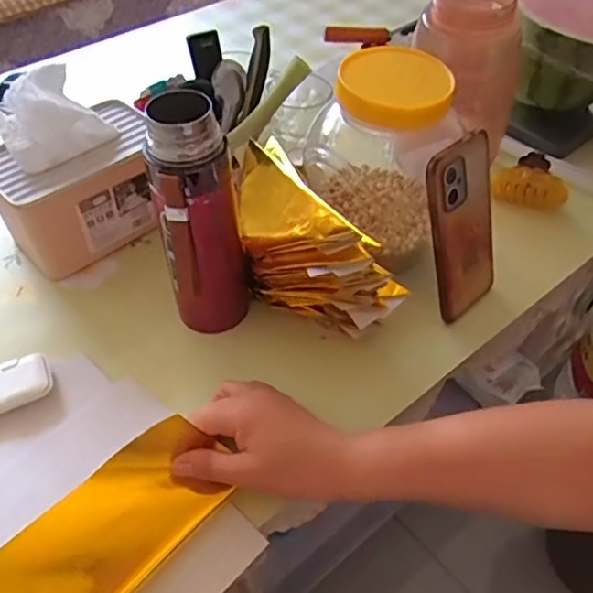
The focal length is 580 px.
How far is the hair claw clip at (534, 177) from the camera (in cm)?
64.9
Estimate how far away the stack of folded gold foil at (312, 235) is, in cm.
52.8
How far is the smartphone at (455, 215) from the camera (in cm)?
51.2
